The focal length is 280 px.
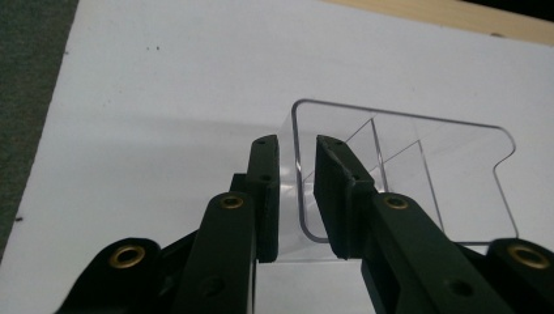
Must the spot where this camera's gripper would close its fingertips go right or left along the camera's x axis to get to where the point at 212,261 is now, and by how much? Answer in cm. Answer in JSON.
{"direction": "left", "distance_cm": 2.2}

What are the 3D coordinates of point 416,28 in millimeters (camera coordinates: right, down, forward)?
(175, -162, 354)

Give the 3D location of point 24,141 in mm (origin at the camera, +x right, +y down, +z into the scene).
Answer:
(-682, -41, 759)

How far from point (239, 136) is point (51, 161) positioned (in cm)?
12.6

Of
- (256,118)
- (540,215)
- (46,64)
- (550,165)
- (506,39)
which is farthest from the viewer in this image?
(46,64)

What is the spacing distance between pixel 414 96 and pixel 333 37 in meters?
0.11

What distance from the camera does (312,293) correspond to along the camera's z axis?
19.4 centimetres

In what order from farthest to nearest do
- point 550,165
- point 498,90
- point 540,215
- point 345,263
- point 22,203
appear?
1. point 498,90
2. point 550,165
3. point 540,215
4. point 345,263
5. point 22,203

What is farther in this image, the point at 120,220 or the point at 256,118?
the point at 256,118

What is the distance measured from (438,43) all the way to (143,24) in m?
0.34

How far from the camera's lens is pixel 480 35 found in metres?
0.39

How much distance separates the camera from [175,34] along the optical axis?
0.815 ft

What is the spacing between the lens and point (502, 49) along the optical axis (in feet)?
1.27

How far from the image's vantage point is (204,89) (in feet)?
0.77

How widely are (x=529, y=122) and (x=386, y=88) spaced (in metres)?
0.20

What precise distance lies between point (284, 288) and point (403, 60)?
27.5 centimetres

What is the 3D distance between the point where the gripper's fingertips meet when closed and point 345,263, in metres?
0.13

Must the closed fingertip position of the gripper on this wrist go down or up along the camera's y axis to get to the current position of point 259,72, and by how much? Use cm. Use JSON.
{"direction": "up", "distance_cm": 8.4}

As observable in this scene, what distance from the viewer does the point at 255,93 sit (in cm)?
24.7

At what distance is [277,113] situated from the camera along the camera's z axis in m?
0.25

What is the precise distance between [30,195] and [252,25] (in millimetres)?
226

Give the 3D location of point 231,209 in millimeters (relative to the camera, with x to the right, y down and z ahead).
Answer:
(-11, 13, 71)

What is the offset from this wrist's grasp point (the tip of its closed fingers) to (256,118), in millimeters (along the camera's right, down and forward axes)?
(-27, -40, 124)

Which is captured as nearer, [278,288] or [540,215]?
[278,288]

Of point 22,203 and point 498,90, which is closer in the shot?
point 22,203

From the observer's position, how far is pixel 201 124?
0.22 meters

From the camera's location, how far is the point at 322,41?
0.977 feet
